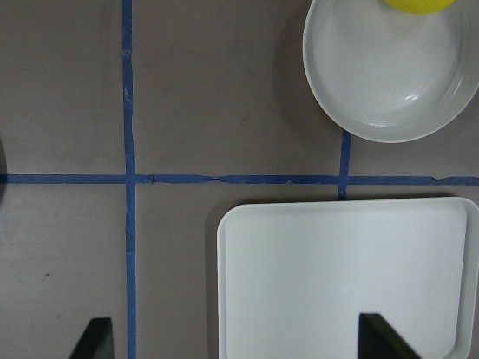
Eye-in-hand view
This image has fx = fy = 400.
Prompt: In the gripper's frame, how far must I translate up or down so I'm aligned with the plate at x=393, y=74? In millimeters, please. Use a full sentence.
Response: The gripper's vertical error to the plate at x=393, y=74, expressed in its own frame, is 139 mm up.

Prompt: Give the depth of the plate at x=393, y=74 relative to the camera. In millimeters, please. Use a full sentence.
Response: Measured from the camera, the plate at x=393, y=74 is 435 mm away.

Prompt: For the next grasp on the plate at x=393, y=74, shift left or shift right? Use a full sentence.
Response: With respect to the fingers, the plate at x=393, y=74 is located on the right.

